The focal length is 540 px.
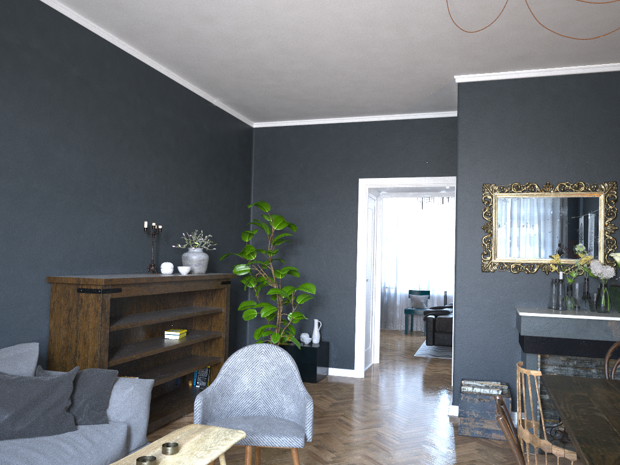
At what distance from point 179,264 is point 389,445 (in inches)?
99.2

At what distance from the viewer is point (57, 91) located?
3.61 meters

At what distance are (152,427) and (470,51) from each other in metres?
3.78

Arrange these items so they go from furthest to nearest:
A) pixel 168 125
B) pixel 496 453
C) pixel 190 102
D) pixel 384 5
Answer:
pixel 190 102
pixel 168 125
pixel 496 453
pixel 384 5

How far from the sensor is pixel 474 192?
4.74 m

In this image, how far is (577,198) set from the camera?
446cm

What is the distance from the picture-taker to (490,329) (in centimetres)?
465

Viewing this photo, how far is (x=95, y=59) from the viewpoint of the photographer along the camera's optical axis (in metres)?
3.96

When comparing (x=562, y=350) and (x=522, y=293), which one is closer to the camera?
(x=562, y=350)

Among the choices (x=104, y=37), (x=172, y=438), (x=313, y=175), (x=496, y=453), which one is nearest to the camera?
(x=172, y=438)

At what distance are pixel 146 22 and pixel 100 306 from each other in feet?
6.70

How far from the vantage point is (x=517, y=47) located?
163 inches

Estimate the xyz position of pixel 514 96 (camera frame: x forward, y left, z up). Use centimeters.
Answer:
(467, -178, 126)

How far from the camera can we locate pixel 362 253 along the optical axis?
6.14 m

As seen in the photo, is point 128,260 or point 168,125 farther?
point 168,125

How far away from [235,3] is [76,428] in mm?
2743

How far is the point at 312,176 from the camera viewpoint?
6.41 metres

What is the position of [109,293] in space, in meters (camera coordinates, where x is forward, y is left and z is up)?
(3.50, 1.30, -0.34)

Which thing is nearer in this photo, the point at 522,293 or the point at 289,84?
the point at 522,293

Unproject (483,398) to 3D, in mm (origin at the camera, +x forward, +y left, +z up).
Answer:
(4142, -1338, -1216)

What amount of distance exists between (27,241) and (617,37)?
4324mm

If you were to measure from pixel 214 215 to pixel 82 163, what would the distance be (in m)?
2.00

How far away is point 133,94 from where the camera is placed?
4.39m
